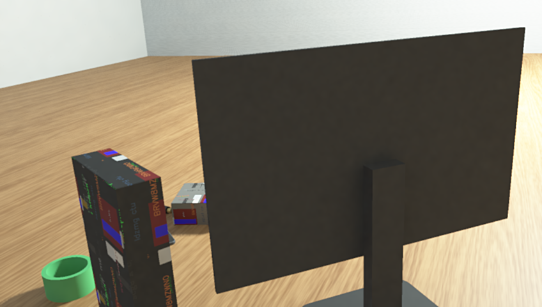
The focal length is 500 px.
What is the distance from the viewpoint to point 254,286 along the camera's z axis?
0.949 meters

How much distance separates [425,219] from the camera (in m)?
0.804

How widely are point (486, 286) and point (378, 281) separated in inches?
10.66

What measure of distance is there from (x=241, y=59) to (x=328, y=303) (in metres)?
0.468

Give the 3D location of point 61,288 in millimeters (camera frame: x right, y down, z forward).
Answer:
(-386, 249, 926)

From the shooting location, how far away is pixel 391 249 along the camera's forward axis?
2.489 ft

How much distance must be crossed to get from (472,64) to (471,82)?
0.027 m

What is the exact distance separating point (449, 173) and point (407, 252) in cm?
29.8

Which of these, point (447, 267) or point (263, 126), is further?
point (447, 267)

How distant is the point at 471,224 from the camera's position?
84.3 cm

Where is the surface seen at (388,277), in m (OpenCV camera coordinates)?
(0.181, 0.190, 0.772)

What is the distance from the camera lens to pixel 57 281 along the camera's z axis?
3.025ft

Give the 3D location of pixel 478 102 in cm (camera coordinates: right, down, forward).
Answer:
(32.1, -8.0, 77.9)

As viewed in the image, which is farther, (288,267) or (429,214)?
(429,214)

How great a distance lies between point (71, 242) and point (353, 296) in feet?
2.220

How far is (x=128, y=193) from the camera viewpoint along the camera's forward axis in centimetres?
63.2

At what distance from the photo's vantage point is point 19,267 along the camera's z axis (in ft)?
3.511

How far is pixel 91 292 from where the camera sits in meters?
0.962

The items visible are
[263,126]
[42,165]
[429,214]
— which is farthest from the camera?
[42,165]

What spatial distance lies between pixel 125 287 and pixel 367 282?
0.359m

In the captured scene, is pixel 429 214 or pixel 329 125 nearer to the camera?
pixel 329 125

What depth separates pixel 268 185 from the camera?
68.4cm

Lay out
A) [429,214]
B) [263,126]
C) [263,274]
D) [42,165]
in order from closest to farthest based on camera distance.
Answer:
[263,126] → [263,274] → [429,214] → [42,165]
